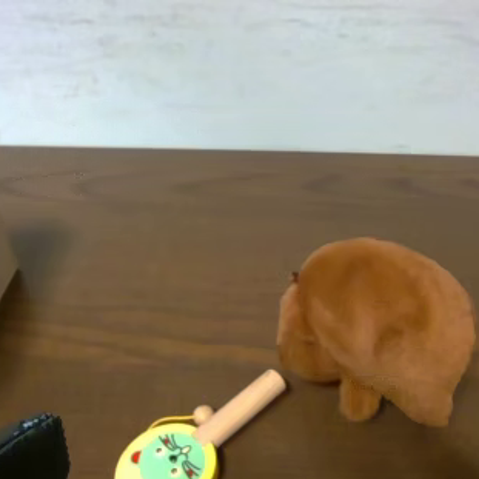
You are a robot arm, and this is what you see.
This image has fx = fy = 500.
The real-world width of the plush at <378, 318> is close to 4 inches.
